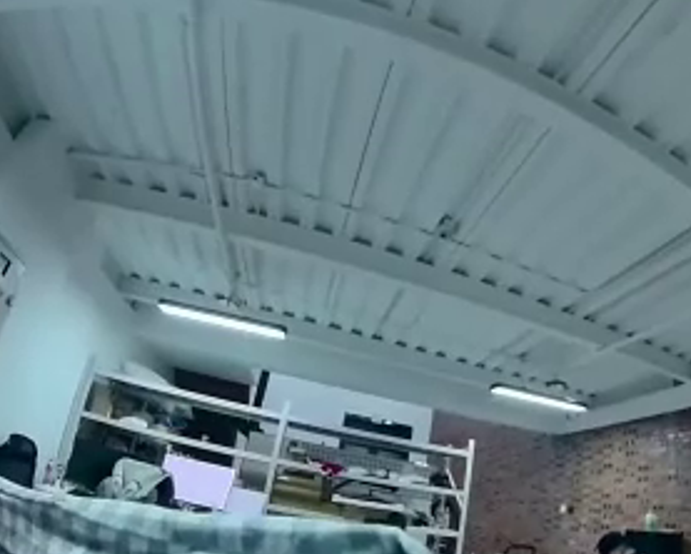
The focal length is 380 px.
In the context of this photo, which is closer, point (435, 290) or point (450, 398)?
point (435, 290)

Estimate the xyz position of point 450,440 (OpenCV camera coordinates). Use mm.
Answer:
(1644, 2585, 5404)

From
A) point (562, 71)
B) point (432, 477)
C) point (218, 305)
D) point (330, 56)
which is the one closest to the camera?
point (562, 71)

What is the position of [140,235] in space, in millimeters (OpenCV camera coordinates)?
(-1732, -400, 3176)

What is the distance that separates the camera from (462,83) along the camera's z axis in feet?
4.342

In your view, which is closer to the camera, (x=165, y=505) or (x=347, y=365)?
(x=165, y=505)

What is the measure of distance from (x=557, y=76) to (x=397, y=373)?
3.425 metres

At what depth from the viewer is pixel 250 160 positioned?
2218 mm

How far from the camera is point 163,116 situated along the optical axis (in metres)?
2.049

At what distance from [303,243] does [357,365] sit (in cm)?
204.7

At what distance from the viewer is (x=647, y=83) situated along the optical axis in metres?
1.175

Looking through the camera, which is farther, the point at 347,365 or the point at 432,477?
the point at 347,365

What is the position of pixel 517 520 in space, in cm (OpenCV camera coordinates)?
(243.8, 345.9, 423.5)

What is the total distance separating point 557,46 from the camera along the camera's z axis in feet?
4.039

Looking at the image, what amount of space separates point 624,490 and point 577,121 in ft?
12.250

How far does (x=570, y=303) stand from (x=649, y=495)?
224.8 cm

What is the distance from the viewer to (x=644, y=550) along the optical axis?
1.869 m

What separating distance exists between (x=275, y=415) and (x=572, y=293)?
2.730 metres

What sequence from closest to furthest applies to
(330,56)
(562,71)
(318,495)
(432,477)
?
(562,71), (330,56), (318,495), (432,477)

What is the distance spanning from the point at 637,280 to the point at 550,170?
1.117 meters

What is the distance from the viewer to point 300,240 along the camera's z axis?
8.334ft

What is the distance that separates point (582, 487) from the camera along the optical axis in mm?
3348

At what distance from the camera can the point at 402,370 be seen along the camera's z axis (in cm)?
416.0
